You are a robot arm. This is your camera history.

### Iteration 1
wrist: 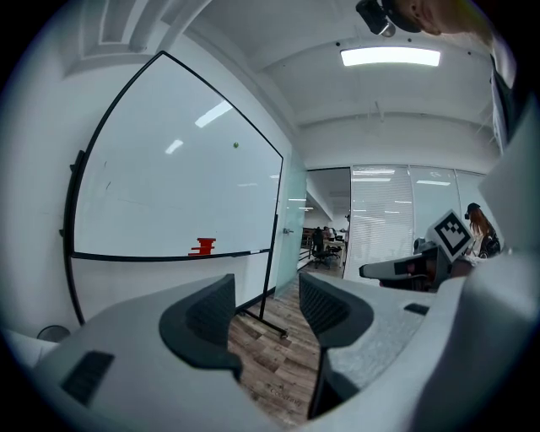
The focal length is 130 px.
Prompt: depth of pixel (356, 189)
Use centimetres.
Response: 204.5

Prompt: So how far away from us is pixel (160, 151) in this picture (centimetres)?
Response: 37.7

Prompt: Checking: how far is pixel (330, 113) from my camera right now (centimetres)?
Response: 207.2

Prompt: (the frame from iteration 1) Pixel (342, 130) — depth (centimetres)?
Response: 227.0


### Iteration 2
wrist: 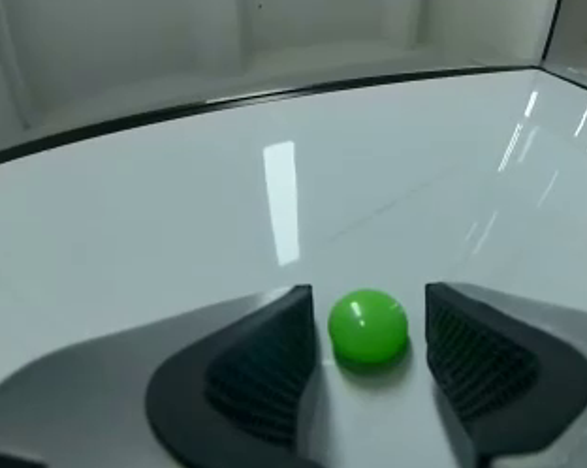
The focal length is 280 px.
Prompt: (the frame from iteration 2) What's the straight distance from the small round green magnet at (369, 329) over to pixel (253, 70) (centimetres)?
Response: 192.1

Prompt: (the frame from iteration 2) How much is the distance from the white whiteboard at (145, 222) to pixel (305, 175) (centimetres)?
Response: 10.0

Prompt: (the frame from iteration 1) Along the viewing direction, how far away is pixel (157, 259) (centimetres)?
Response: 39.3

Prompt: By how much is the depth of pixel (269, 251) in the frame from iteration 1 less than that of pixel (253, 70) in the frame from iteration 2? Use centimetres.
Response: 56.2

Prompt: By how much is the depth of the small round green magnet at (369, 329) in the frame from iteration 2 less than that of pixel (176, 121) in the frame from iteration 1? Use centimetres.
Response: 30.5

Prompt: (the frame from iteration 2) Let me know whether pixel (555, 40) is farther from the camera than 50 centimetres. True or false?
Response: true

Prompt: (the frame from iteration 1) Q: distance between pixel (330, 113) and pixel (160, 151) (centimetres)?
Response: 300.8

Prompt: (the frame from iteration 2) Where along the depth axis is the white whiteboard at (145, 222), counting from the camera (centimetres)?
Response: 16.6

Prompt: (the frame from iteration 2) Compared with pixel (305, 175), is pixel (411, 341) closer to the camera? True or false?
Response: true

